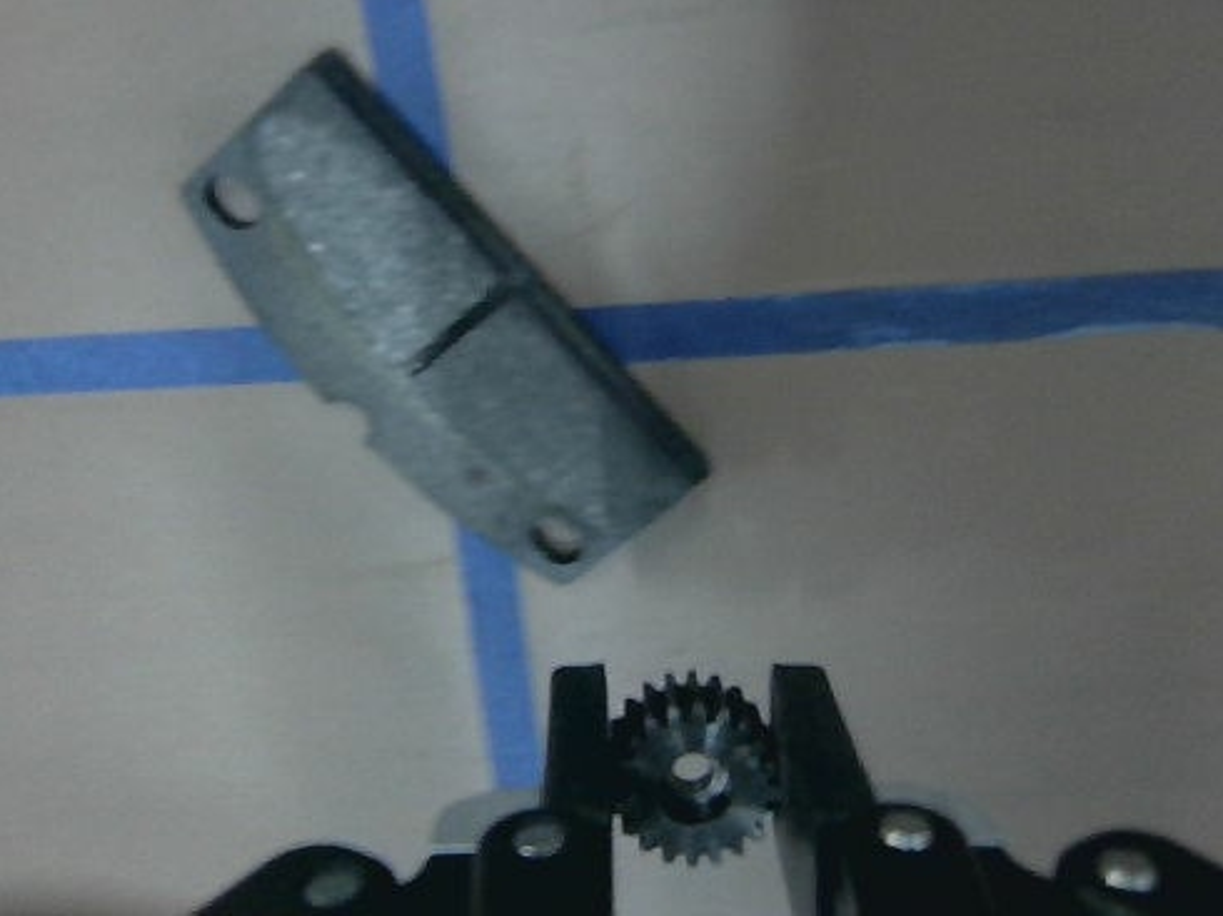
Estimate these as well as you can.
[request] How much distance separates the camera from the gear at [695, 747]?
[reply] about 13.7 cm
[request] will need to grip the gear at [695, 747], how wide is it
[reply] about 1.7 cm
